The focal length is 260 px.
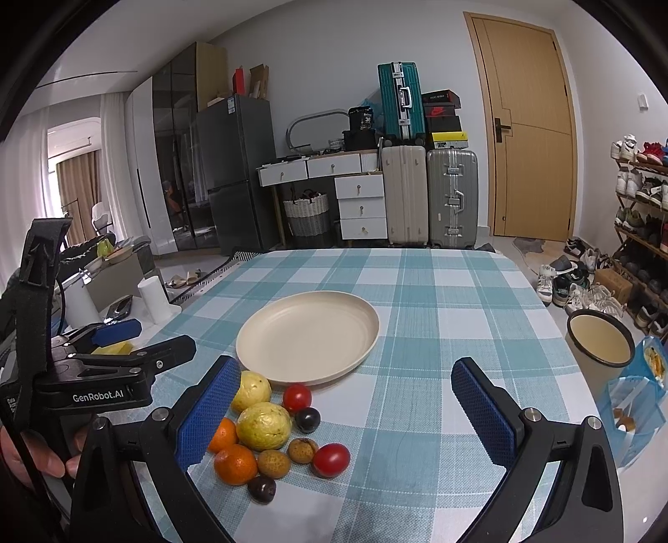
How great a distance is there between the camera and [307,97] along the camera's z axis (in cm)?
179.7

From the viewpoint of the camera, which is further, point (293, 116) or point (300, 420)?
point (293, 116)

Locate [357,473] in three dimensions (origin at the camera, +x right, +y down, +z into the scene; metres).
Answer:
(0.010, 0.156, 0.178)

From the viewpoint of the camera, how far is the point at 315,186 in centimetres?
212.0

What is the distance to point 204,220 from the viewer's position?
2.322 metres

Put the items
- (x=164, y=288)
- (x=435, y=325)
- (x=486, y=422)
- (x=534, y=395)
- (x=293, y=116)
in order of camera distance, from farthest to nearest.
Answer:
1. (x=293, y=116)
2. (x=164, y=288)
3. (x=435, y=325)
4. (x=534, y=395)
5. (x=486, y=422)

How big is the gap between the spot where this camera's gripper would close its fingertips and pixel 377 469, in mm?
129

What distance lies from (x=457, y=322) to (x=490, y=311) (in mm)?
67

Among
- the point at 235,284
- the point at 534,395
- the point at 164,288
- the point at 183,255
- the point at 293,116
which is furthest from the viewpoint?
the point at 183,255

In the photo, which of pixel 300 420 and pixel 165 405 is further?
pixel 165 405

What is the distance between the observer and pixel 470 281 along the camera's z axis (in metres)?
0.443

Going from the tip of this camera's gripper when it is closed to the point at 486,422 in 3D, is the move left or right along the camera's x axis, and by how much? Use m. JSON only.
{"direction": "right", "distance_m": 0.048}

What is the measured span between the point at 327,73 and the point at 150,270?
2.131 meters

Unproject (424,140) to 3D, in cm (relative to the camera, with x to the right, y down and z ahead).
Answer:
(53.7, -102.2, 148.5)

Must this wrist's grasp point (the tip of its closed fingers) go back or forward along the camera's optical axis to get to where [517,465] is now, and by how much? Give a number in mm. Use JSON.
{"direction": "back", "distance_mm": 87}

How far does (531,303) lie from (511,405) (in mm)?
386

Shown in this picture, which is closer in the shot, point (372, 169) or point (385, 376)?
point (385, 376)

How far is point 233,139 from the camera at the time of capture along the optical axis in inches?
65.83

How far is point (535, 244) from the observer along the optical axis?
1.742 meters

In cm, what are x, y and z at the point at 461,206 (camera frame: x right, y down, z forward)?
(75.7, -54.7, 151.2)

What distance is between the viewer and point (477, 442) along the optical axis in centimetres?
18.2

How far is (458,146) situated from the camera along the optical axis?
1.443 m

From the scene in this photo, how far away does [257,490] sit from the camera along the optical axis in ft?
0.487

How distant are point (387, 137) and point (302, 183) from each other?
37.00 inches

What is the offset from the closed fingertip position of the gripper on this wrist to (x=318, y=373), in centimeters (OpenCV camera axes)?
(-3.3, 6.2, 16.0)

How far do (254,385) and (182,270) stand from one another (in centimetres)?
241.4

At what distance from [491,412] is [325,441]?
0.611ft
